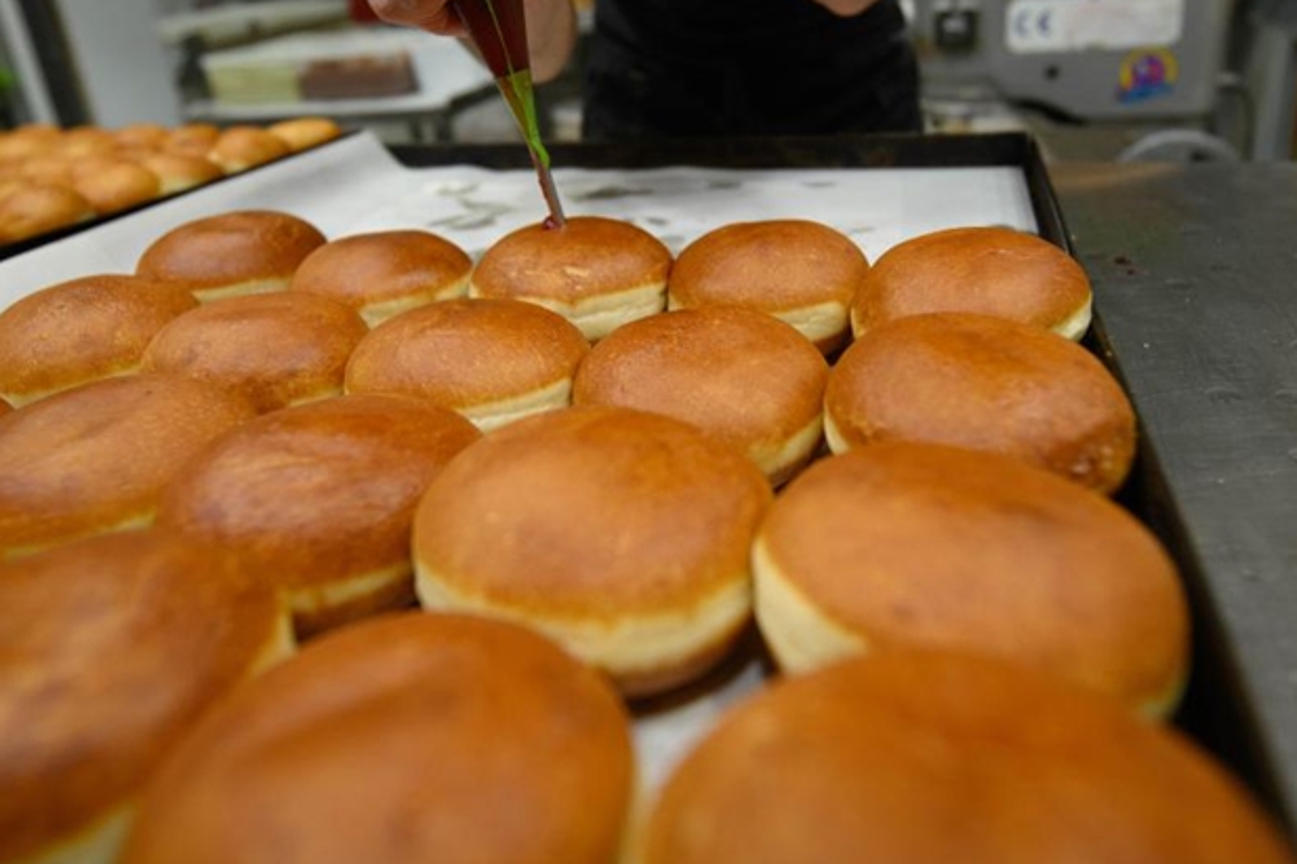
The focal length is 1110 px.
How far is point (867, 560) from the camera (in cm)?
22.6
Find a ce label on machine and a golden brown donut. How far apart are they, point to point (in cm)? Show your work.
Ce label on machine: at (1094, 19), depth ≈ 90.3 cm
Golden brown donut: at (972, 570), depth ≈ 21.9 cm
Gap in the image plane ≈ 44.3 cm
Depth gap = 90.3 - 21.9 = 68.4 cm
Distance = sqrt(gap in the image plane^2 + depth gap^2) = sqrt(44.3^2 + 68.4^2) = 81.5 cm
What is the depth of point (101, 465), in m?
0.295
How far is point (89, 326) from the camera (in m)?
0.407
